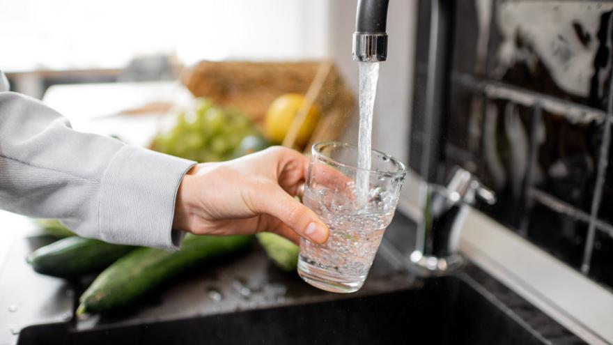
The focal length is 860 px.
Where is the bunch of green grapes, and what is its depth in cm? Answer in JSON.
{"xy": [210, 134], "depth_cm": 109.6}
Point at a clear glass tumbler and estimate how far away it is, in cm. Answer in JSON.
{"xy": [347, 213], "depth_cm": 65.3}
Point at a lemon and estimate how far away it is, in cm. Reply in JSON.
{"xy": [286, 118], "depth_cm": 111.7}
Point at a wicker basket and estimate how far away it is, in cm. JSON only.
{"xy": [275, 84], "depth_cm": 126.3}
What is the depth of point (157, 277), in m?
0.83
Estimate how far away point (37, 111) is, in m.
0.71
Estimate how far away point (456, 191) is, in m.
0.84
